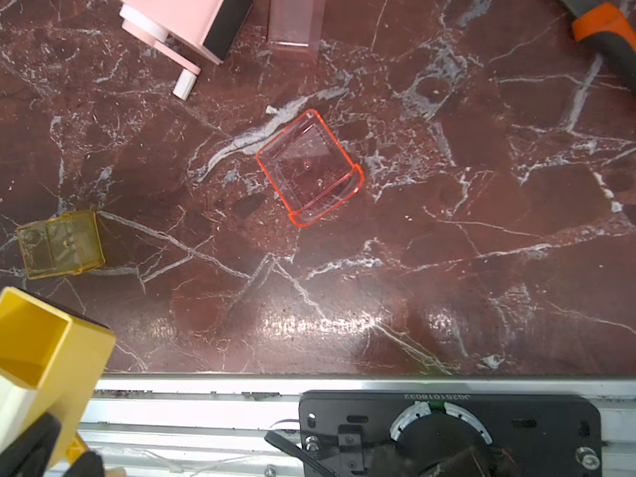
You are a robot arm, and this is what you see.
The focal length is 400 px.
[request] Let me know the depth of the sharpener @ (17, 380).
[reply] 163 mm
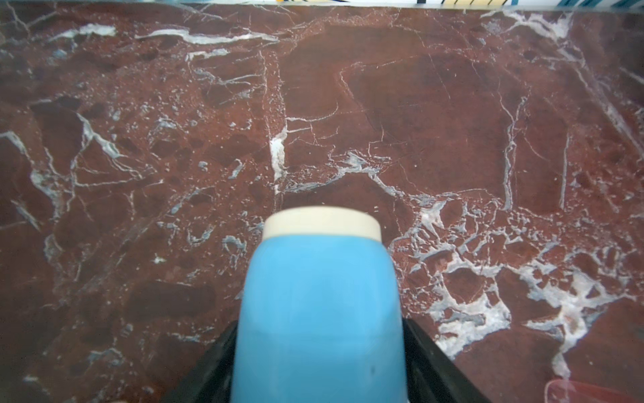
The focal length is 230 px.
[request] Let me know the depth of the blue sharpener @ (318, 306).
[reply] 64 mm
